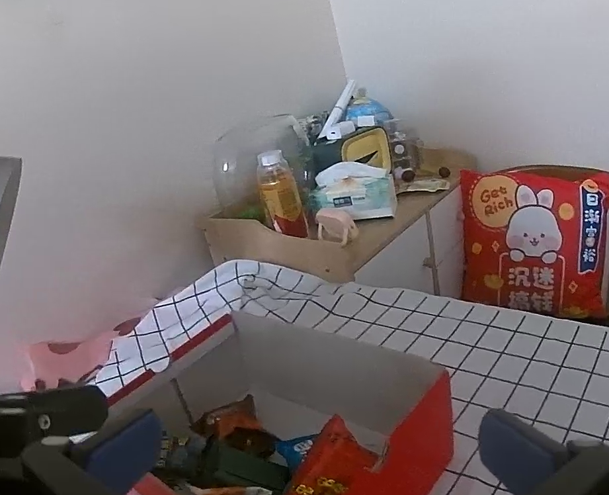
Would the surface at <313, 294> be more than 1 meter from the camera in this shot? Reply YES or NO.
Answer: NO
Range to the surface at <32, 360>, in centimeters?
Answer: I'd say 68.1 centimeters.
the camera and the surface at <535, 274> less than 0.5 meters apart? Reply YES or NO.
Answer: NO
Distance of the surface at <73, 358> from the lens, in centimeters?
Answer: The depth is 72.8 centimeters.
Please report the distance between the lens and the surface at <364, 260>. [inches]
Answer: Its depth is about 32.4 inches.
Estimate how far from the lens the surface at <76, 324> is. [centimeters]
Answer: Around 78.9 centimeters.
